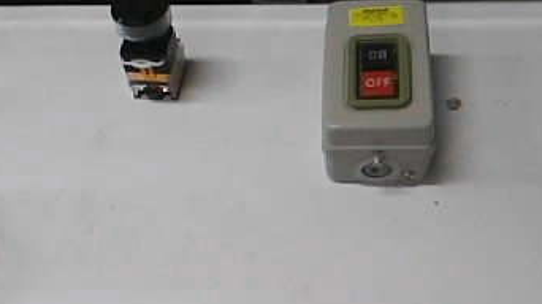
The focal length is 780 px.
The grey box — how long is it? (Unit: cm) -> Approx. 10.7 cm.
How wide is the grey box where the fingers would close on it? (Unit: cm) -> Approx. 5.6 cm.
